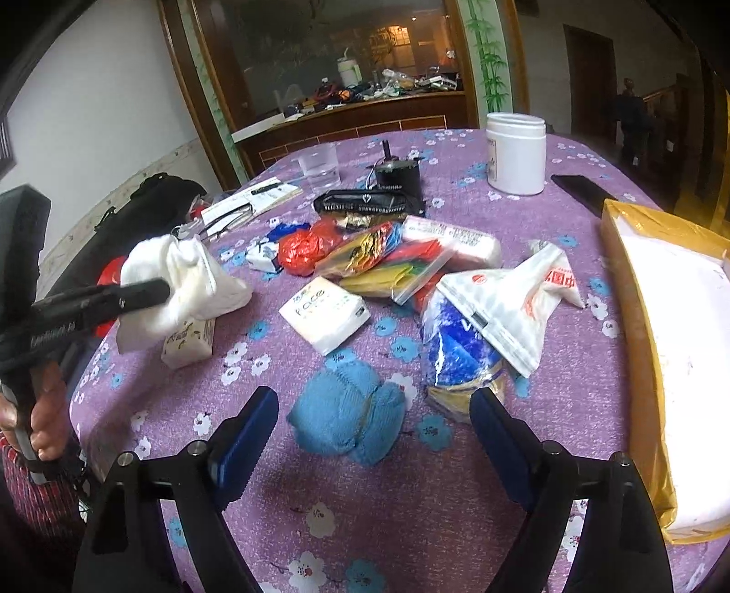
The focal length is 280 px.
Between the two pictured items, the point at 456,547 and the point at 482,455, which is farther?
the point at 482,455

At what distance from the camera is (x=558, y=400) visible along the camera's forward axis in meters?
0.140

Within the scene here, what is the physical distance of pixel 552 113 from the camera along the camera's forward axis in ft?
9.349

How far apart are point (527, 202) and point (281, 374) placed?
0.345 m

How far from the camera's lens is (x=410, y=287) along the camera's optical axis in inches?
6.55

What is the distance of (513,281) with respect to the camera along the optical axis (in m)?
0.145

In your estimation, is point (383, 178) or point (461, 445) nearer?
point (461, 445)

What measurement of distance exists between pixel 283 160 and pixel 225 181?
42.50 inches

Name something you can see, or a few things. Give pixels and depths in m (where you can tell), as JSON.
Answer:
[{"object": "white wall", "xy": [91, 114]}, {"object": "wooden sideboard", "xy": [365, 114], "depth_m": 1.029}, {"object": "dark door", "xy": [588, 78]}, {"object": "blue cloth", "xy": [349, 415], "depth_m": 0.165}]

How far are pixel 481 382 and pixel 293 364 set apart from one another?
136 mm

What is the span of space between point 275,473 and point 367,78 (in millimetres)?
1519

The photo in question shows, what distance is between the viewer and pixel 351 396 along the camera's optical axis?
0.175m

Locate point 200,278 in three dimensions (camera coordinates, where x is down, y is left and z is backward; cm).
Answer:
(-2.5, 12.2, -17.2)

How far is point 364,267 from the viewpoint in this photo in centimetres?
20.1

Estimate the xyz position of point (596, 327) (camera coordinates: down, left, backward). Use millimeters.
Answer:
(10, -172, -165)

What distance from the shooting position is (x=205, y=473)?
0.203ft

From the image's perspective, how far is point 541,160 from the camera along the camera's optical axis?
28.1 centimetres

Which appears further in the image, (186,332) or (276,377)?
(186,332)
